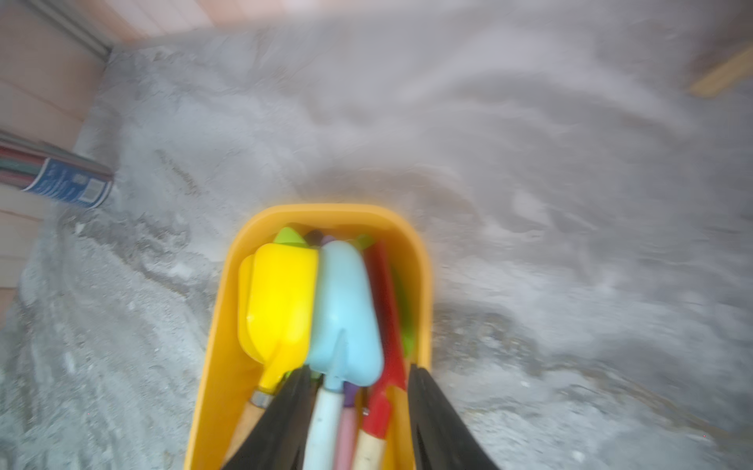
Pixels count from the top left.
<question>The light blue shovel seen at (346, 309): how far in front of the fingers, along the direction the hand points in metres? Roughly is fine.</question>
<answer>roughly 0.08 meters</answer>
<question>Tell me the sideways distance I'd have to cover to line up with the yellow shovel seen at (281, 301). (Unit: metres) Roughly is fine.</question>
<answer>left: 0.06 meters</answer>
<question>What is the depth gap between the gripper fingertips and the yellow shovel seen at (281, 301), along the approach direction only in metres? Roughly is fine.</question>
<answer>roughly 0.10 meters</answer>
